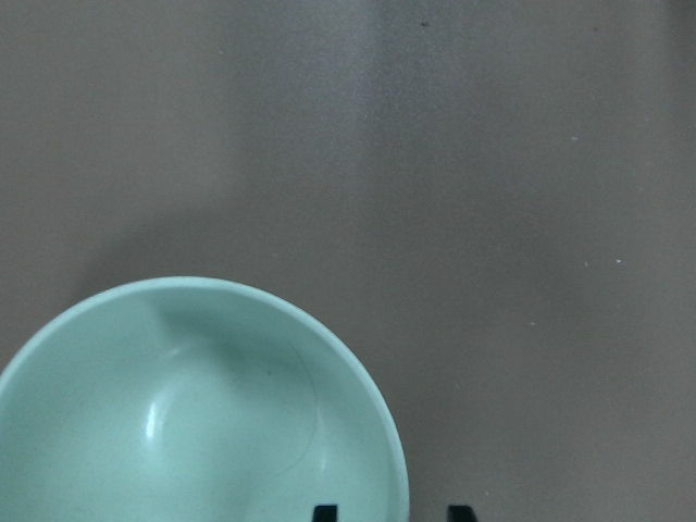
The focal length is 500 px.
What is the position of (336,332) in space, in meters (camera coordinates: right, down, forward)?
(-0.005, 0.030, 0.207)

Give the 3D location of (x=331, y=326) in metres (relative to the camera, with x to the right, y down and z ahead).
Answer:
(-0.007, 0.028, 0.207)

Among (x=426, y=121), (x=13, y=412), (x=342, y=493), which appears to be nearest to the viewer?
(x=13, y=412)

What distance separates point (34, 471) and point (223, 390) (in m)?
0.068

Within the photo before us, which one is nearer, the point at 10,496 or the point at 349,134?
the point at 10,496

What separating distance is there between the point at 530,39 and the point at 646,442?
171 millimetres

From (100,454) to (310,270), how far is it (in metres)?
0.106

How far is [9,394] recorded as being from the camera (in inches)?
6.06

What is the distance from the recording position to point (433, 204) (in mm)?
207

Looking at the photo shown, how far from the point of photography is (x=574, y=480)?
20.3 centimetres

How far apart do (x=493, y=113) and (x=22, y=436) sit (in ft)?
0.685

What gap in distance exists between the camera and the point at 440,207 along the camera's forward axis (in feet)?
0.678

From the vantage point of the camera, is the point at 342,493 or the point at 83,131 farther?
the point at 83,131

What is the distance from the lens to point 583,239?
8.07 inches

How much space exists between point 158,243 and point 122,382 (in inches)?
2.24

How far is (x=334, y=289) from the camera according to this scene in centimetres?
20.7

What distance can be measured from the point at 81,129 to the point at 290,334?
0.128 meters

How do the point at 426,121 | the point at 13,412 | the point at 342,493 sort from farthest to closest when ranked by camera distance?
1. the point at 426,121
2. the point at 342,493
3. the point at 13,412

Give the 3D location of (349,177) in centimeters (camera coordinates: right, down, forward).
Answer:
(0.0, -3.4, 20.8)

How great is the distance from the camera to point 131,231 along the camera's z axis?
209mm

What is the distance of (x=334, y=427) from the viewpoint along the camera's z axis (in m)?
0.192

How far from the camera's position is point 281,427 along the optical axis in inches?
7.94

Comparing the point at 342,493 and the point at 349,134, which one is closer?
the point at 342,493
